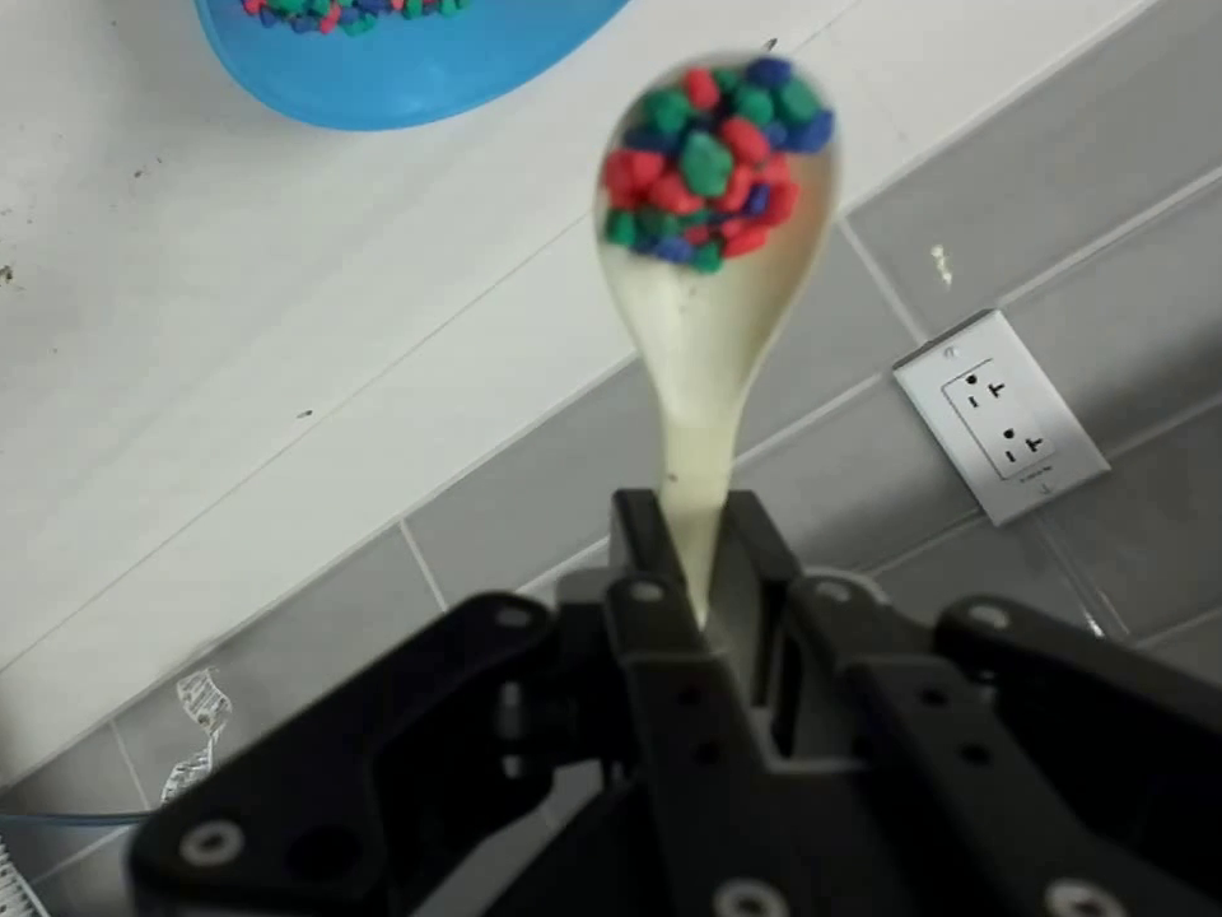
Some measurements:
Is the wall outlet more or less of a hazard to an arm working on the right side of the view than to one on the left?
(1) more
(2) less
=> (1)
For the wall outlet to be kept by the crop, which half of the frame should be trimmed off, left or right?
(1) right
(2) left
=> (2)
